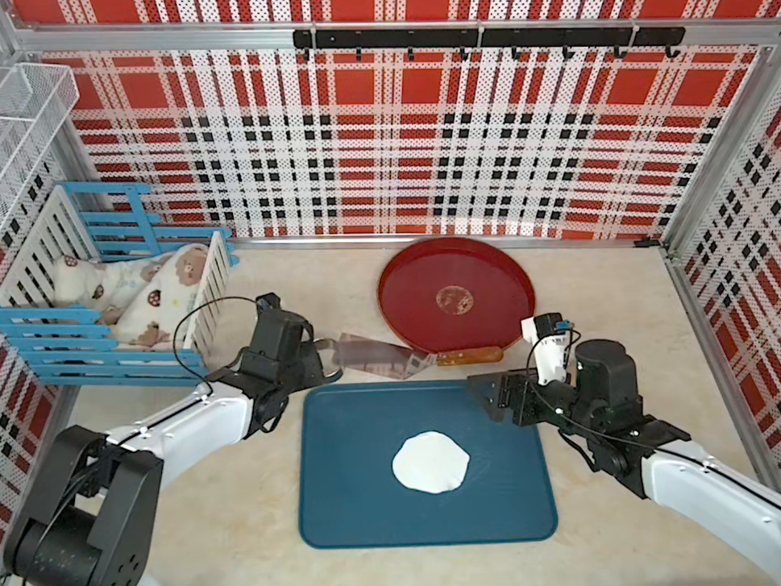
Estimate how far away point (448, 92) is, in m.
1.031
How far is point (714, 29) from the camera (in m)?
0.910
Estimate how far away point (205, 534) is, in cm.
85.9
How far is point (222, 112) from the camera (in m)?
1.054
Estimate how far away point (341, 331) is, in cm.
110.3
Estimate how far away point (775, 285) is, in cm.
97.7
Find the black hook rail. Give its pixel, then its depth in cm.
(616, 39), 90.5 cm
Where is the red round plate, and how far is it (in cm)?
(437, 296), 114.4 cm
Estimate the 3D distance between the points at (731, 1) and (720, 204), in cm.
37.7
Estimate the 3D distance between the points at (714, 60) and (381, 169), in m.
0.593
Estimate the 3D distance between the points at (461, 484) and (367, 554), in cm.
17.5
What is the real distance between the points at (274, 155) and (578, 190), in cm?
61.6
